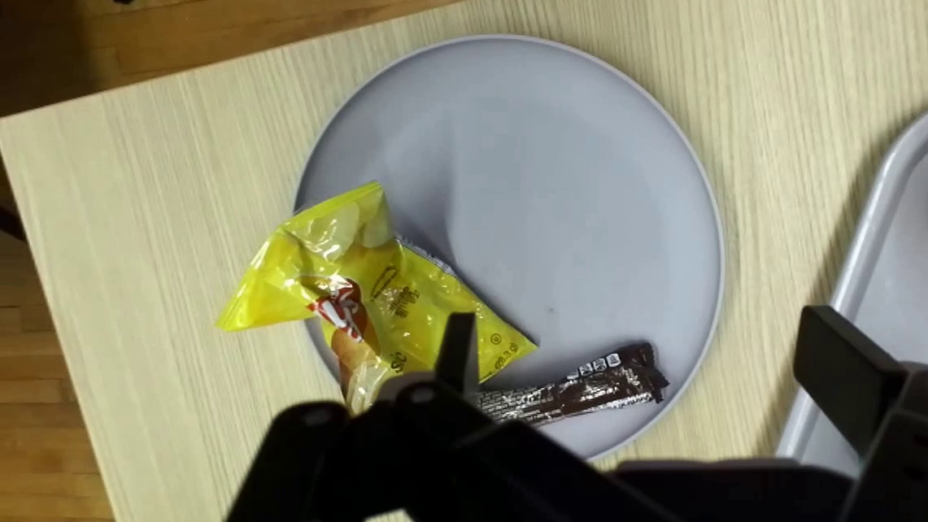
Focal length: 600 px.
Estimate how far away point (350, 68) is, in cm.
37.0
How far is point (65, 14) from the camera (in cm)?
127.7
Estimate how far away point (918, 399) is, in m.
0.113
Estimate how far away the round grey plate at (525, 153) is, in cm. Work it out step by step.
Physical span ≈ 25.7 cm
Edges: (384, 69), (700, 361)
Span in the image = √((700 - 384)² + (361 - 69)²) = 430 px
Distance = focal length · physical span / span in the image = 600 · 25.7 / 430 = 35.9 cm
